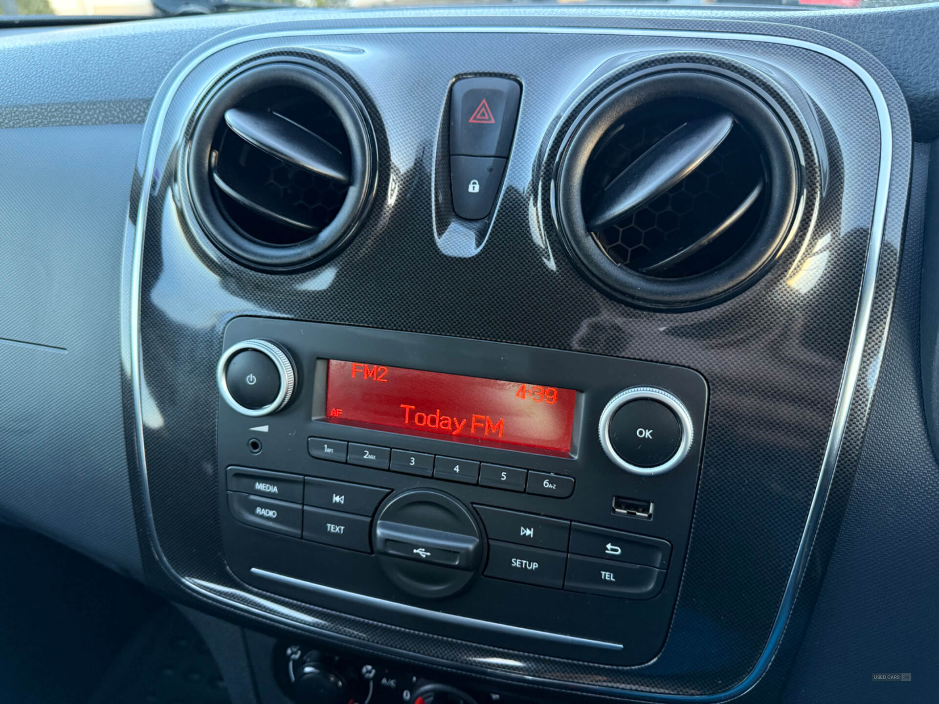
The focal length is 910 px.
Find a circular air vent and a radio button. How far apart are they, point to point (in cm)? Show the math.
Circular air vent: pixel (676, 189), depth ~ 31.3 cm
Radio button: pixel (612, 578), depth ~ 33.4 cm
Offset in the image plane ~ 14.0 cm
Depth offset = 33.4 - 31.3 = 2.1 cm
Distance = sqrt(offset in the image plane**2 + depth offset**2) = sqrt(14.0**2 + 2.1**2) = 14.2 cm
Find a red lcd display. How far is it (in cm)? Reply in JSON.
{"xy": [450, 405], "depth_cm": 33.3}
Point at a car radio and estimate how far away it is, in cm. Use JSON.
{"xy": [461, 482], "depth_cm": 33.7}
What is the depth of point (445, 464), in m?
0.34
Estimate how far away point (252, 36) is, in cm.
36.0
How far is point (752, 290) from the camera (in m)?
0.30
